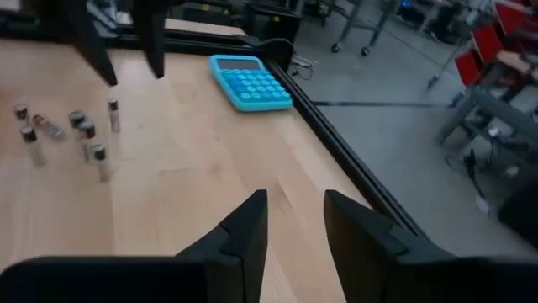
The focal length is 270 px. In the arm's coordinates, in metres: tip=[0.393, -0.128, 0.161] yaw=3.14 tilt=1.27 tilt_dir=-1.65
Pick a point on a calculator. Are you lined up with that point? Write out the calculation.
Calculator: pixel (256, 93)
Spot straight below the gripper: below the image
Offset right in the image ≈ -0.002 m
Offset up in the image ≈ 0.333 m
Image right, in the arm's axes = (cos(yaw), sin(yaw)) = (cos(3.14), sin(3.14)) = (-1.000, 0.002)
Image up, in the arm's axes = (-sin(yaw), cos(yaw)) = (-0.002, -1.000)
Move = offset right × image right + offset up × image up = -0.002 × (-1.000, 0.002) + 0.333 × (-0.002, -1.000) = (0.001, -0.333) m
New position = tip + move = (0.393, -0.128) + (0.001, -0.333) = (0.394, -0.461) m
Distance to move = √(0.001² + (-0.333)²) = 0.333 m
Lined up (within 0.02 m)? 0.333 ≥ 0.02, so no
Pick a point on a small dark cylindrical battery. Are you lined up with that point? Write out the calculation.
Small dark cylindrical battery: pixel (27, 130)
Spot straight below the gripper: below the image
Offset right in the image ≈ -0.213 m
Offset up in the image ≈ 0.134 m
Image right, in the arm's axes = (cos(yaw), sin(yaw)) = (cos(3.14), sin(3.14)) = (-1.000, 0.002)
Image up, in the arm's axes = (-sin(yaw), cos(yaw)) = (-0.002, -1.000)
Move = offset right × image right + offset up × image up = -0.213 × (-1.000, 0.002) + 0.134 × (-0.002, -1.000) = (0.213, -0.134) m
New position = tip + move = (0.393, -0.128) + (0.213, -0.134) = (0.606, -0.262) m
Distance to move = √(0.213² + (-0.134)²) = 0.252 m
Lined up (within 0.02 m)? 0.252 ≥ 0.02, so no
